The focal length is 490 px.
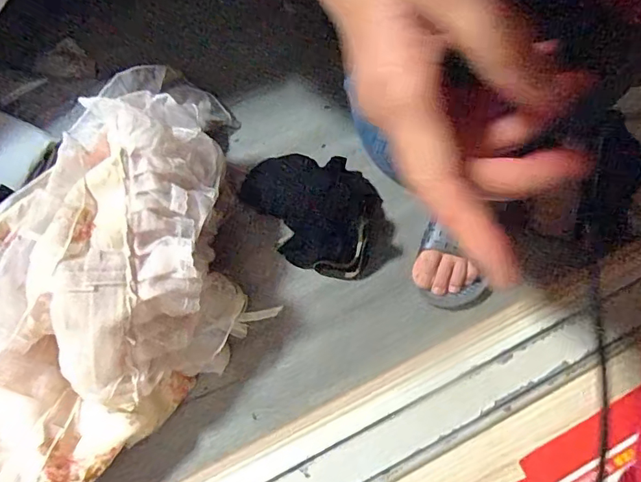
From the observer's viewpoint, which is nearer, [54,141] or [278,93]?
[54,141]

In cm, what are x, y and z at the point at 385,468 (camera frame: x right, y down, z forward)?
(5.9, 20.7, 46.1)

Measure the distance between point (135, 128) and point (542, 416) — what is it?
49.8cm

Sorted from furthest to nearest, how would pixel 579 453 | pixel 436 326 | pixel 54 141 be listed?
pixel 436 326 → pixel 54 141 → pixel 579 453

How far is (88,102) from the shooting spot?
1.763ft

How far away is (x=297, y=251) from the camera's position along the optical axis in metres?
0.637

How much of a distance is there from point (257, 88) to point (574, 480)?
0.603 metres

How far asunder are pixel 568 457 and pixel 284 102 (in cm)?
54.9

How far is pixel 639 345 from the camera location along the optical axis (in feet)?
1.603

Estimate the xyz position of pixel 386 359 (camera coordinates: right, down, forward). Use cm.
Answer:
(8.2, 14.7, 62.5)

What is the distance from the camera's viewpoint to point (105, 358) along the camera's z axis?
18.36 inches

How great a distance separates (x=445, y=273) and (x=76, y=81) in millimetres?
608

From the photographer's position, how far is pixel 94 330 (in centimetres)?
45.2

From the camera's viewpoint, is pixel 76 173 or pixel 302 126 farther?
pixel 302 126

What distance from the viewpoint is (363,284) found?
0.649 meters

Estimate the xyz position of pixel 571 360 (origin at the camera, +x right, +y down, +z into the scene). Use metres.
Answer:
(0.245, 0.116, 0.488)

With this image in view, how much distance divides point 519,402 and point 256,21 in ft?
1.952

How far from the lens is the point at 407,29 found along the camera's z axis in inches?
7.10

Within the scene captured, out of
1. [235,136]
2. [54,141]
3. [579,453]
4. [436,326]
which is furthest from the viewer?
[235,136]

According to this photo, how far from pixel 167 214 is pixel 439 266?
33.4cm

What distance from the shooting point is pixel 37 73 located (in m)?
0.679

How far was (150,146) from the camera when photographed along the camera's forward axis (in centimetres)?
51.4

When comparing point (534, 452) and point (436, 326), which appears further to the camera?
point (436, 326)
